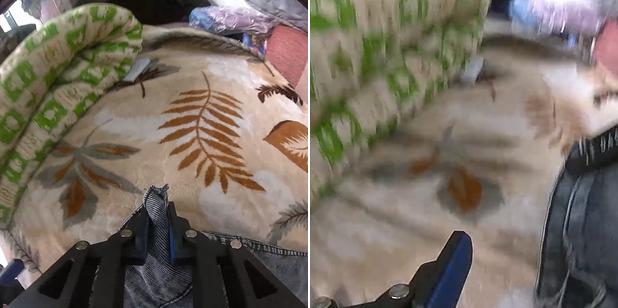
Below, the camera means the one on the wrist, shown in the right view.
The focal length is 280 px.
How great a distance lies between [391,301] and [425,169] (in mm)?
170

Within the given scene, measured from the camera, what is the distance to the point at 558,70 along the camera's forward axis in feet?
1.527

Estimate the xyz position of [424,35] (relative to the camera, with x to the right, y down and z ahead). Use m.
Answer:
(-0.048, -0.122, 0.277)

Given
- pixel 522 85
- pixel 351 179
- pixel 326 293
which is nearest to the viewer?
pixel 326 293

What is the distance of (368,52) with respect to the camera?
18.7 centimetres

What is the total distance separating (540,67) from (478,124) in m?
0.218

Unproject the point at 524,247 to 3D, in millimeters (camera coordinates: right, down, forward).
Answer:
(42, 69, 195)

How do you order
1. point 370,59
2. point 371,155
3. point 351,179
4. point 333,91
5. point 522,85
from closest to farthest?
point 333,91 → point 370,59 → point 351,179 → point 371,155 → point 522,85

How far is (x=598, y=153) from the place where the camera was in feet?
0.536

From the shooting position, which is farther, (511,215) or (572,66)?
(572,66)

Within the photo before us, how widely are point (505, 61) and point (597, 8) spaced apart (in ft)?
0.866

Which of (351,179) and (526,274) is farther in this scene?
(351,179)

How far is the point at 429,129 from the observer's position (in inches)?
11.30

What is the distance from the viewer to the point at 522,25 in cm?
51.4

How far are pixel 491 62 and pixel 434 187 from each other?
0.275 meters

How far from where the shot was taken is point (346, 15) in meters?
0.159

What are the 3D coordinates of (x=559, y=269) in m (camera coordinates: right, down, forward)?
(0.063, 0.082, 0.175)

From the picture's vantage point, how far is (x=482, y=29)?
1.265ft

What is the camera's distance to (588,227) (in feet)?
0.609

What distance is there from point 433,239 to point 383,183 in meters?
0.065

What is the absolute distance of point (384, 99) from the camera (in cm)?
24.2

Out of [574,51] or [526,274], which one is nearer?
[526,274]

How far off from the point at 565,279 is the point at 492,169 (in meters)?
0.123
